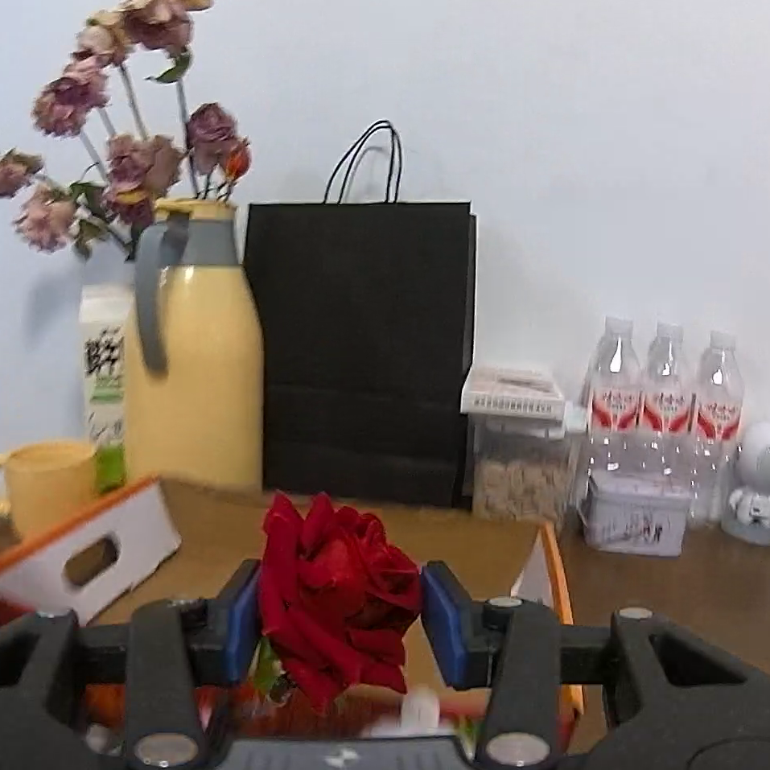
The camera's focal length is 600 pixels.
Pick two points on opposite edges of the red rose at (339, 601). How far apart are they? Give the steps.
Physical size ≈ 4.2 cm
Endpoints: (339, 508), (339, 693)
Size in pixels = 693 - 508 = 185 px
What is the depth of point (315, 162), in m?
0.692
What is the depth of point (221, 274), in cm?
52.8
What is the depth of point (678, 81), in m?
0.540
